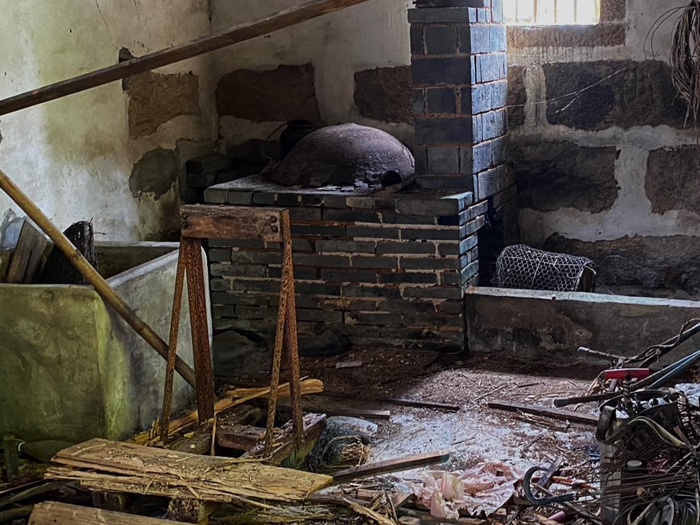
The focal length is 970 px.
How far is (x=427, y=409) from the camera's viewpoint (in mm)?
4781

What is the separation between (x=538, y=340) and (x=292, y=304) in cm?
193

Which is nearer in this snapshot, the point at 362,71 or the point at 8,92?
the point at 8,92

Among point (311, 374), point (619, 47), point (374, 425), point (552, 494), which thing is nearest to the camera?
point (552, 494)

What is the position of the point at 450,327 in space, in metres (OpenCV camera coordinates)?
(0.58, 0.37, 5.57)

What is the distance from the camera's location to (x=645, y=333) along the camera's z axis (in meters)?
5.08

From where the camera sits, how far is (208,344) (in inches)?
159

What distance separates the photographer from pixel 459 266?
5.44 m

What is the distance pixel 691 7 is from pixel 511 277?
6.87ft

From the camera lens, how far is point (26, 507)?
380 centimetres

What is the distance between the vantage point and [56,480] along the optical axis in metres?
3.94

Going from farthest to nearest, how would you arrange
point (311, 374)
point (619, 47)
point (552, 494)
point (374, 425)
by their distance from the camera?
1. point (619, 47)
2. point (311, 374)
3. point (374, 425)
4. point (552, 494)

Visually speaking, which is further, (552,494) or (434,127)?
(434,127)

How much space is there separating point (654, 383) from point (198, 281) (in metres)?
1.83

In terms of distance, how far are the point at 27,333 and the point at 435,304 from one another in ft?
7.38

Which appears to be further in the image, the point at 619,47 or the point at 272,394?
the point at 619,47

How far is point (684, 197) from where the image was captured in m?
6.37

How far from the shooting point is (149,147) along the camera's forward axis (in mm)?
6889

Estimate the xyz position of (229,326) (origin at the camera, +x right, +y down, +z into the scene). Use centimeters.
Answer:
(-72, 38, 604)

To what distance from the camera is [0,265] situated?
5.10 m

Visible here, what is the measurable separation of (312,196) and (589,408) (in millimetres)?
2083

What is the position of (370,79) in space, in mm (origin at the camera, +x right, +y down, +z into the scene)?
(153, -1346, 7094)

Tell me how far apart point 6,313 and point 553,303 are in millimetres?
2734
